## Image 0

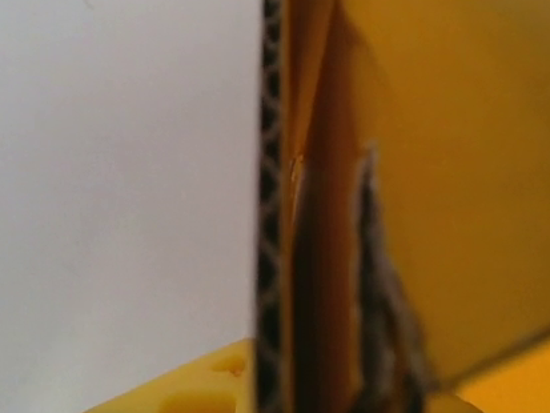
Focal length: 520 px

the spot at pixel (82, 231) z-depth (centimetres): 22
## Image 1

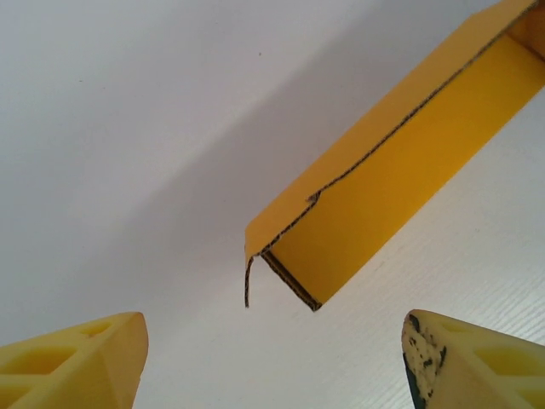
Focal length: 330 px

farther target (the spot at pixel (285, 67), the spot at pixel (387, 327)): spot at pixel (285, 67)
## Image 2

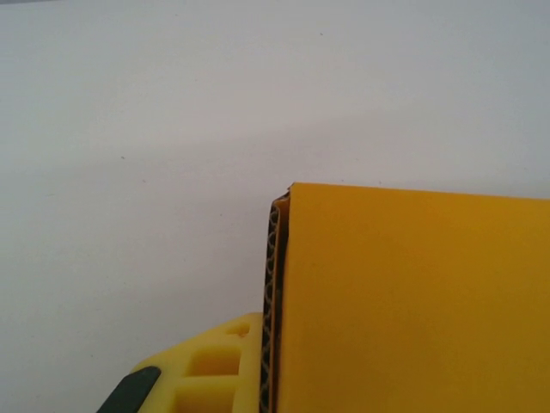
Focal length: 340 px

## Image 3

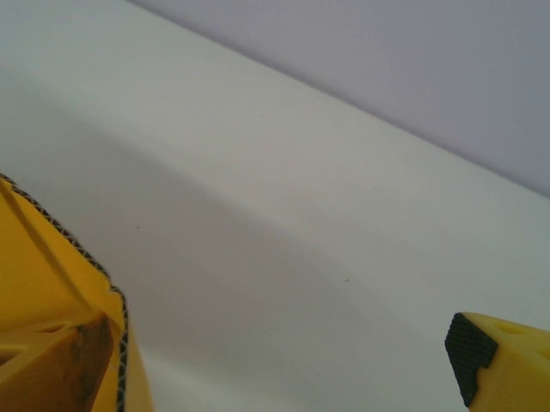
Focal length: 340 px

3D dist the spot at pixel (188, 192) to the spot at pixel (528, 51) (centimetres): 39
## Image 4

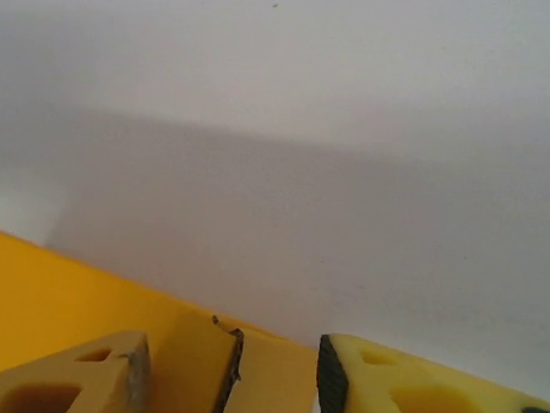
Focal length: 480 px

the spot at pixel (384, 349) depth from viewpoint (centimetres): 9
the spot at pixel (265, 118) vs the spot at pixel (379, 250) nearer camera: spot at pixel (379, 250)
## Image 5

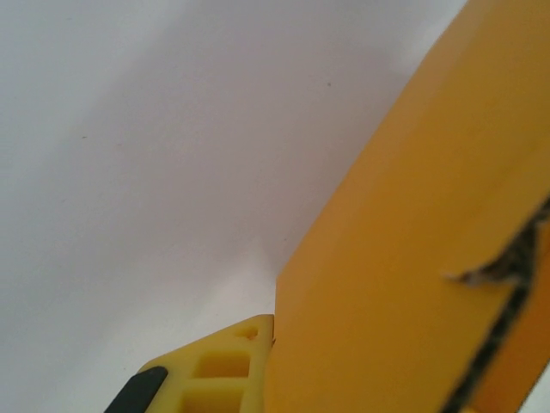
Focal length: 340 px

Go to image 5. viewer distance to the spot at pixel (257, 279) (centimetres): 20
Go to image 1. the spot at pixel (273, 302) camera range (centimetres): 24
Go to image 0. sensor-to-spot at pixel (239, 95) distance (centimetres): 20
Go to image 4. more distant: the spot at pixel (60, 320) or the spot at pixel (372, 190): spot at pixel (372, 190)
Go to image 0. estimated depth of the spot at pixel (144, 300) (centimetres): 22
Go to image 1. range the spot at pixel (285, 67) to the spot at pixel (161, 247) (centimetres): 17
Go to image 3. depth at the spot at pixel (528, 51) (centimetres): 36
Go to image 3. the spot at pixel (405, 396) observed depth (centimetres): 26
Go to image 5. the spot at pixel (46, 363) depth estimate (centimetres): 20
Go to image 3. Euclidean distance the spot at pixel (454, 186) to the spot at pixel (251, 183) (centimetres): 26
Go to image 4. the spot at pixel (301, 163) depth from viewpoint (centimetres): 21
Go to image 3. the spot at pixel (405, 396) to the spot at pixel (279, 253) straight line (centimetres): 15
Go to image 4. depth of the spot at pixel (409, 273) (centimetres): 19
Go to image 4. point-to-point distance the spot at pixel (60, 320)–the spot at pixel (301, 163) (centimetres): 13
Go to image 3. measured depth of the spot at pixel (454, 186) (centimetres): 43
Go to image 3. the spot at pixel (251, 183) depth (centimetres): 35
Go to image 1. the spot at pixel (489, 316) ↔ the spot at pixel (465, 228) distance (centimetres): 6
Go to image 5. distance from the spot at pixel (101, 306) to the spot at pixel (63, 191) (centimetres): 8
